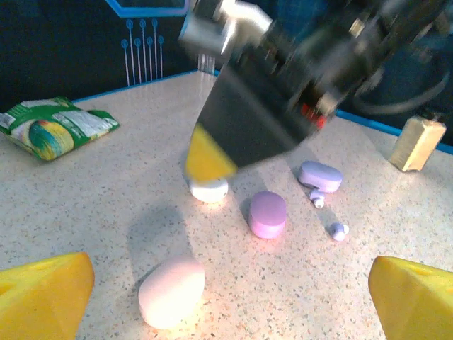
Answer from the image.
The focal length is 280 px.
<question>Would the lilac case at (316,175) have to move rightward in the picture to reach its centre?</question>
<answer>no</answer>
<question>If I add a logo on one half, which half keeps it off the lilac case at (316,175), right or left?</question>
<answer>left</answer>
